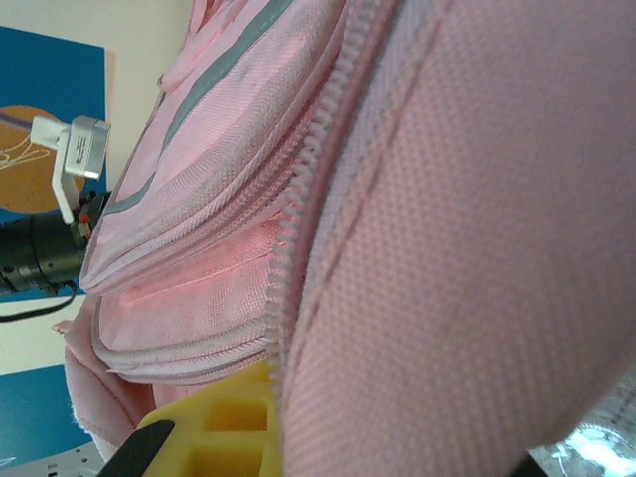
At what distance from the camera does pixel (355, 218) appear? 60 millimetres.
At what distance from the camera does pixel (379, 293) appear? 58 millimetres.
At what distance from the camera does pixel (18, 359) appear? 634 millimetres.
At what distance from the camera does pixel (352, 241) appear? 60 millimetres.
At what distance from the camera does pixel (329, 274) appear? 62 millimetres.
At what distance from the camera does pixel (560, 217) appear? 52 millimetres.
